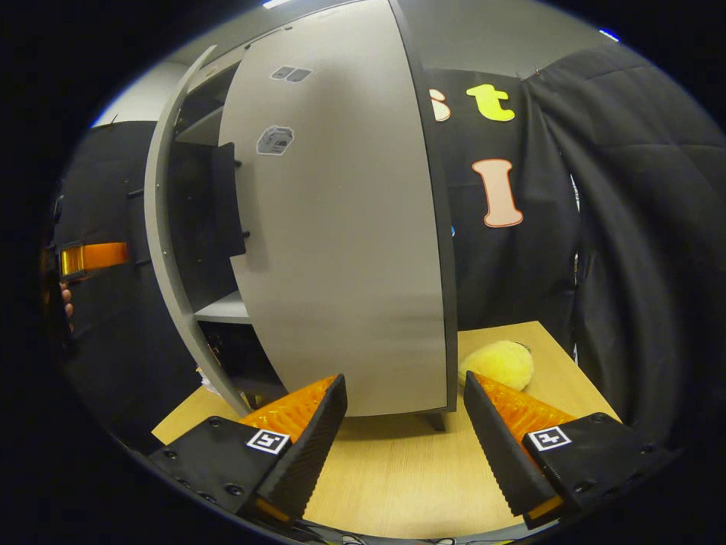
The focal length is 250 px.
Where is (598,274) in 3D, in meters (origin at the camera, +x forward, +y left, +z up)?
(0.568, -0.860, 0.000)

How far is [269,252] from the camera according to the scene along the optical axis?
264 millimetres

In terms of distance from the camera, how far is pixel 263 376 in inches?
19.11

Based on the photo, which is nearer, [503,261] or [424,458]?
[424,458]

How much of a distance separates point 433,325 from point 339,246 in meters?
0.154

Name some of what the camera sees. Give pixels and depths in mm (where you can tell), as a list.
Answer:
- shoe cabinet (178,226)
- yellow plush toy (500,363): 431 mm
- bench (402,477)

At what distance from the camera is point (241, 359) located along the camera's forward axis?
0.510 m

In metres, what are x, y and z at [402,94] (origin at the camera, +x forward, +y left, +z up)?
(0.199, -0.032, 0.228)

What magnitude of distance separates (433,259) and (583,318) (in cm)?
87.5

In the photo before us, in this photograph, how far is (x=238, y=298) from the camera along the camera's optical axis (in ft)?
1.639

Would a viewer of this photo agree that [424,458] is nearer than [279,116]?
No

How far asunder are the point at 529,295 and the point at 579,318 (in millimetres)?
253

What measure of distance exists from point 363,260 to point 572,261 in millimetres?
914

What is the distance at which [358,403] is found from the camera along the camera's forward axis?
13.06 inches

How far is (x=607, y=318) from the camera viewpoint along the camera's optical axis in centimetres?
50.7

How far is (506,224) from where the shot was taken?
0.771 meters

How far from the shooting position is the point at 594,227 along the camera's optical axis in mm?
550
